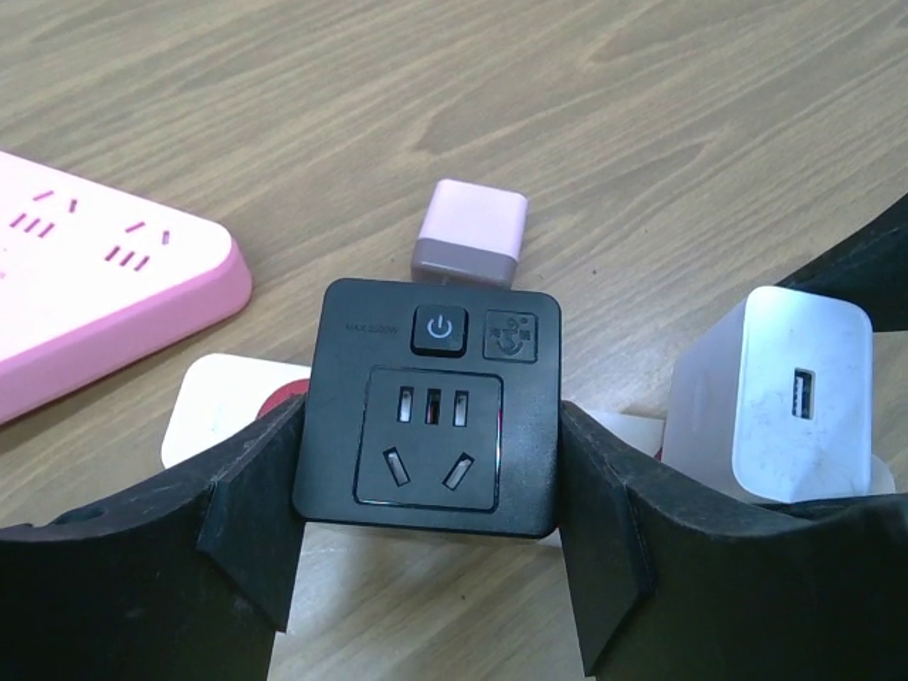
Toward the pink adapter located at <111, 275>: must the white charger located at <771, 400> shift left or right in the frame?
left

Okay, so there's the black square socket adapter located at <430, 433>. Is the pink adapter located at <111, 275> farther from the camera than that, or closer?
farther

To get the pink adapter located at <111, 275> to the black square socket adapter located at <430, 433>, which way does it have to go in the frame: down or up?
down

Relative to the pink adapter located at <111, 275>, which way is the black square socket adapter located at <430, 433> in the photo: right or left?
right

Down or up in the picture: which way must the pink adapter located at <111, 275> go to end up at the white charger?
down

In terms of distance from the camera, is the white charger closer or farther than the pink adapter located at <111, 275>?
closer

